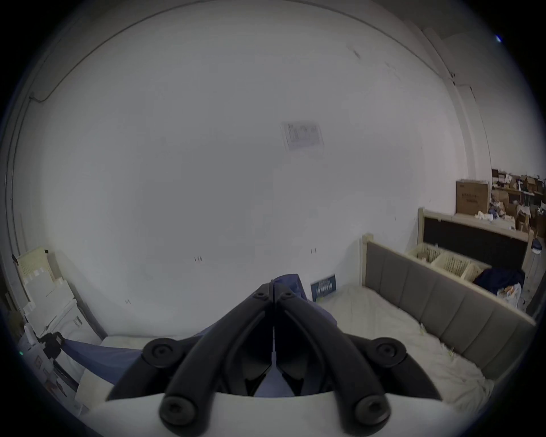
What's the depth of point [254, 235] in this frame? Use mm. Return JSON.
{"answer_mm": 804}
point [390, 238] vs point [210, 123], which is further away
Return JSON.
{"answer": "point [390, 238]"}
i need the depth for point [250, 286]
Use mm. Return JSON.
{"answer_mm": 841}
